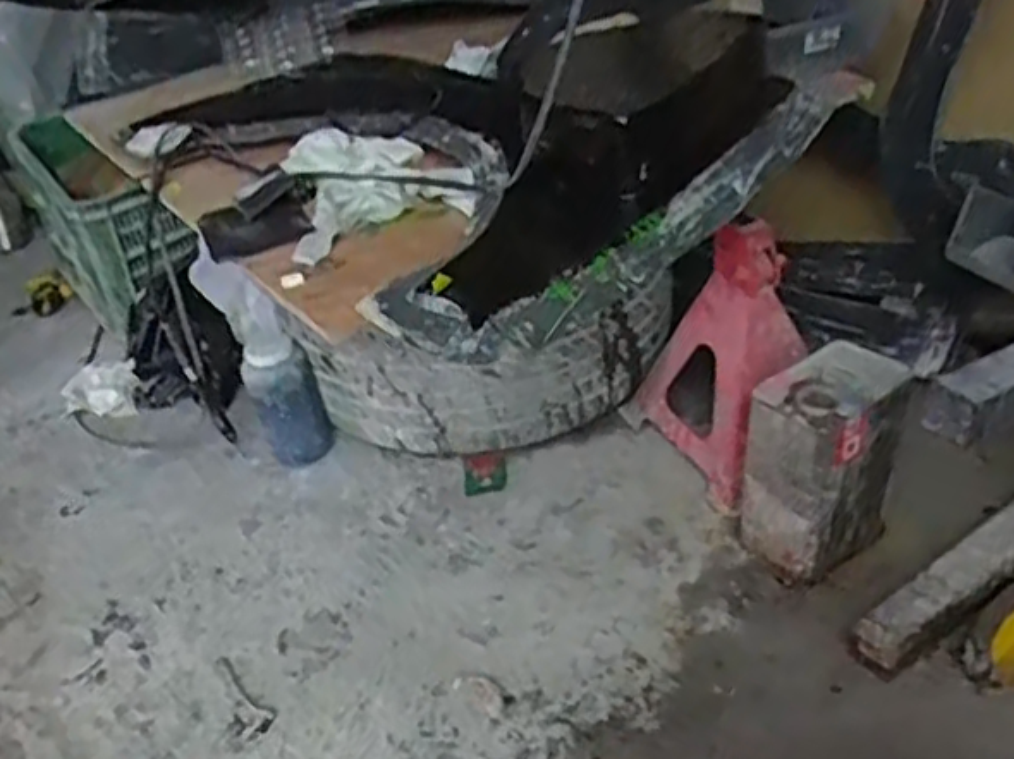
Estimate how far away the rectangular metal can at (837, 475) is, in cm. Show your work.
Edges: (842, 341), (791, 581)
Real size ≈ 27.7 cm
Apparent size = sqrt((842 - 791)^2 + (581 - 341)^2) = 245 px
Focal length ≈ 980 px
Depth = focal length * real size / apparent size = 980 * 27.7 / 245 = 110.8 cm
